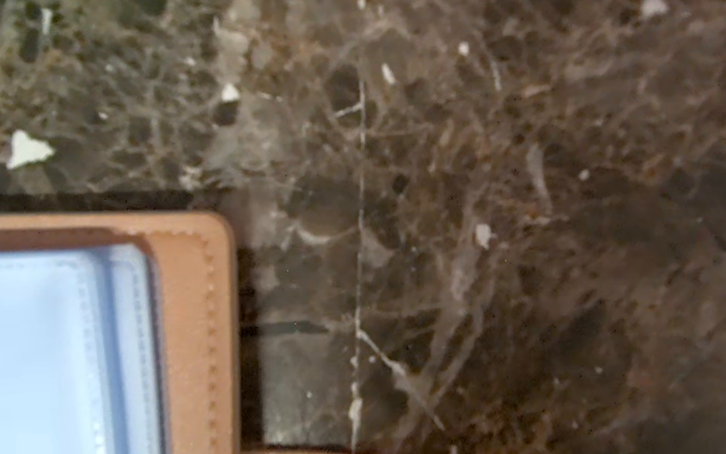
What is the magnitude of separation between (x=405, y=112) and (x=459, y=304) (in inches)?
1.29

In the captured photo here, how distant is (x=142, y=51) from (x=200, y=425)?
2.42 inches

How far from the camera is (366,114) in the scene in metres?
0.100

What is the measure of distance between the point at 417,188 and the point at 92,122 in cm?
5.9

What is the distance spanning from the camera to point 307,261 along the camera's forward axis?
0.340 feet

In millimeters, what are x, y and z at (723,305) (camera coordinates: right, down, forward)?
(62, 13, 95)

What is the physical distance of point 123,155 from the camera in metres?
0.106

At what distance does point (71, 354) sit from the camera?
0.099 meters

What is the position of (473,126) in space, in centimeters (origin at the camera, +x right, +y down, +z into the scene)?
(1.9, -1.6, 9.8)

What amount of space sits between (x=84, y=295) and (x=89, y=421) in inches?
0.78

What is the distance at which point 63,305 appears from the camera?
3.89 inches

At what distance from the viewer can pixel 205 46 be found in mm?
103

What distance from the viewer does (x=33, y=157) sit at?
4.27 inches

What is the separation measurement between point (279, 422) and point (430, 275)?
3.7 cm

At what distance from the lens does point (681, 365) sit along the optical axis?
0.317ft

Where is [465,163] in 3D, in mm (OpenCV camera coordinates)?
(18, -10, 99)

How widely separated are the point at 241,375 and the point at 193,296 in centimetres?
1.7

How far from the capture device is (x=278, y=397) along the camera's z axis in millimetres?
106
